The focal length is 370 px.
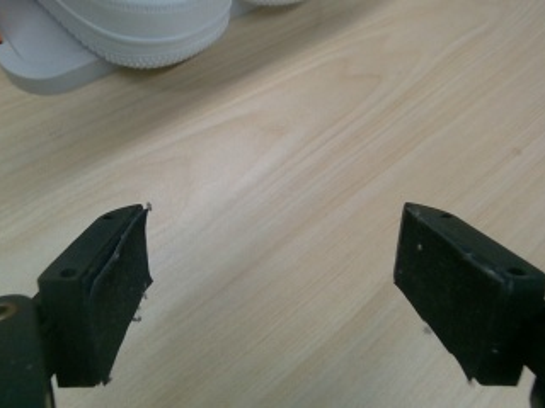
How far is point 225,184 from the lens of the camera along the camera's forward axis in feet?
0.61

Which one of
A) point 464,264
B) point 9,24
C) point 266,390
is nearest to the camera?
point 464,264

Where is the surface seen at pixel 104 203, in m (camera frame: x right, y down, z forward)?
(-0.079, 0.000, 0.167)

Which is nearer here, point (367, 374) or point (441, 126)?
point (367, 374)

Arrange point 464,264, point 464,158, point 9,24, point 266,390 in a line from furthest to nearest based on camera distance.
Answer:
1. point 464,158
2. point 9,24
3. point 266,390
4. point 464,264

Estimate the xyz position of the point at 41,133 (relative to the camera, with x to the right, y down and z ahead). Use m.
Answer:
(-0.114, -0.035, 0.172)

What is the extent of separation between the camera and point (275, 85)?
216 mm

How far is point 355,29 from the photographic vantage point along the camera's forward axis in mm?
249

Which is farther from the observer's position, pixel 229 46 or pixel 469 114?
pixel 469 114

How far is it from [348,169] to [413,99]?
7.1cm

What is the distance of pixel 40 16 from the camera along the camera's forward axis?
0.18 meters

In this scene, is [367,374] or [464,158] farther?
[464,158]

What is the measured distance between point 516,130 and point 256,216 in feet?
0.59

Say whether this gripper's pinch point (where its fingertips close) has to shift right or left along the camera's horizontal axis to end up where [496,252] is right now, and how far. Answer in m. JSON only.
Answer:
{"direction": "right", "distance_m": 0.046}

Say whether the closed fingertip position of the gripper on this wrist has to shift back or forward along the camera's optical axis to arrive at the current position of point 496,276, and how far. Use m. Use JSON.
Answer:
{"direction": "back", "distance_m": 0.042}

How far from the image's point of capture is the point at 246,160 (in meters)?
0.19

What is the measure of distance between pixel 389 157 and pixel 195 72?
0.12m

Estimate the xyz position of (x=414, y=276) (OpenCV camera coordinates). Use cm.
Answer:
(3.5, 1.8, 9.6)

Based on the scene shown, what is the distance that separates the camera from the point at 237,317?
16.4 cm

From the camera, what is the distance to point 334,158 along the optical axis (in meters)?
0.21

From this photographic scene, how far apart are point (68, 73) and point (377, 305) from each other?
0.19 meters

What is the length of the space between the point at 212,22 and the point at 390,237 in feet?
0.46

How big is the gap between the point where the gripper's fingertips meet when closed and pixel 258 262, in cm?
6.5

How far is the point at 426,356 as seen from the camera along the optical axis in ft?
0.58

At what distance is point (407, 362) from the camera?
0.17m

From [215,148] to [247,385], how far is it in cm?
11.3

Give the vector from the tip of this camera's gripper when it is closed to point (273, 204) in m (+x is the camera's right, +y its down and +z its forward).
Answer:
(0.002, -0.007, 0.074)
